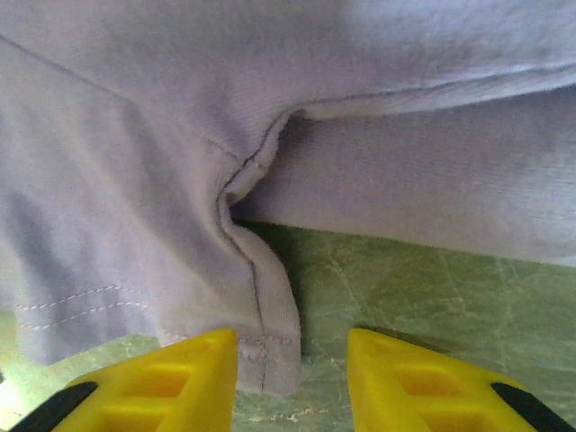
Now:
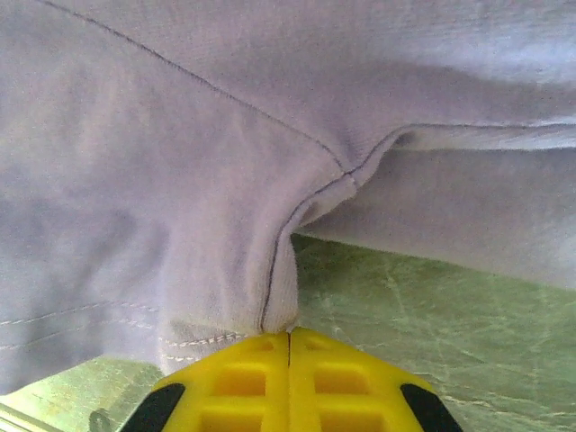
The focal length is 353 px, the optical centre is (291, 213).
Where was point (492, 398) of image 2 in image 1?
hidden
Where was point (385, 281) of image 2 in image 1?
[330, 265]
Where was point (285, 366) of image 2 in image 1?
moved
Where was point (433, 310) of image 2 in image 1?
[384, 296]
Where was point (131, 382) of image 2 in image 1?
hidden
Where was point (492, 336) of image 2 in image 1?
[452, 320]
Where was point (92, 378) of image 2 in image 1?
hidden
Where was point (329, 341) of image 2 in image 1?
on the gripper
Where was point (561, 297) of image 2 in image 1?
[519, 270]
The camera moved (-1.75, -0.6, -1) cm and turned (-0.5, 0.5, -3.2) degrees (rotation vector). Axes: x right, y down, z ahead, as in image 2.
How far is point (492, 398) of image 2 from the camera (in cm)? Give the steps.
Match in image 1: hidden, so can't triangulate
Depth by eye: about 9.9 cm
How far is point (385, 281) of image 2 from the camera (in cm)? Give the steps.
Match in image 1: (330, 265)
Lens distortion: small
With the camera's turn undone = (330, 265) rotated by (0.5, -0.5, 3.2) degrees = (324, 264)
Disparity in x = 324 - 385 = -61 px
Pixels from centre = 324 - 291 = 33 px
Depth = (focal length * move right - pixels from centre * move ahead) / disparity = (353 * (-1.75) - 33 * (-1)) / (-61) = (-617.75 - (-33)) / (-61) = -584.75 / (-61) = 9.6 cm
